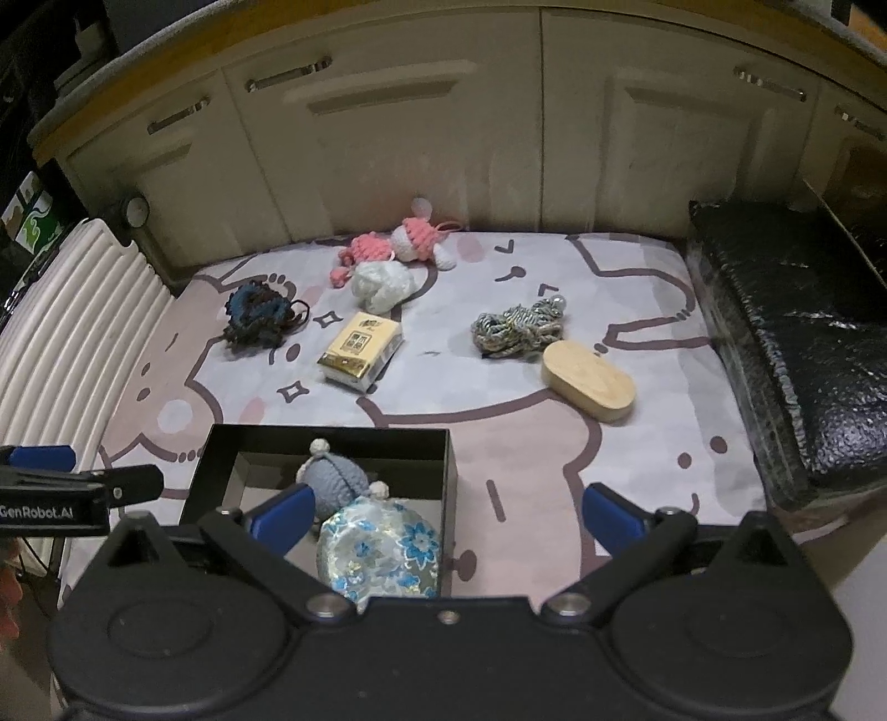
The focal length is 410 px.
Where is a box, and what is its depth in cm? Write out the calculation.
Location: (358, 354)
Endpoints: (337, 381), (387, 318)
Span in pixels = √((387 − 337)² + (381 − 318)²) = 80 px
Physical span ≈ 7.8 cm
Depth = focal length × physical span / span in pixels = 410 × 7.8 / 80 = 40.0 cm
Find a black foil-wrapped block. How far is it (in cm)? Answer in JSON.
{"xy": [793, 304], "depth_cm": 29.3}
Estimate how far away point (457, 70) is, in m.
0.33
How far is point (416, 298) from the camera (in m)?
0.45
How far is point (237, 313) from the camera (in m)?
0.41
